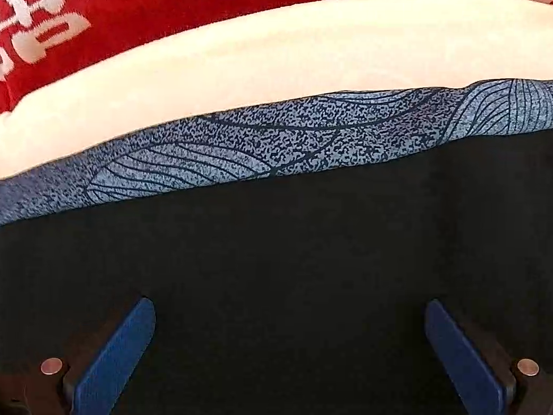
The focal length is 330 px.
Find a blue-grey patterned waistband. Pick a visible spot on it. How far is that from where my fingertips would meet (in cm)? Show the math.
Where the fingertips would meet: pixel (286, 287), depth ≈ 13.1 cm
Blue-grey patterned waistband: pixel (341, 128), depth ≈ 14.1 cm
Ahead = object depth - fingertip depth = 14.1 - 13.1 = 1.0 cm
Right of the fingertips ≈ 2.5 cm
Down from the fingertips ≈ -6.7 cm
Straight-line distance = √(ahead² + right² + down²) = √(1.0² + 2.5² + (-6.7)²) = 7.2 cm
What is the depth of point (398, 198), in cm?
13.9
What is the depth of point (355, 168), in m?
0.146
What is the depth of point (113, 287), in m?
0.134
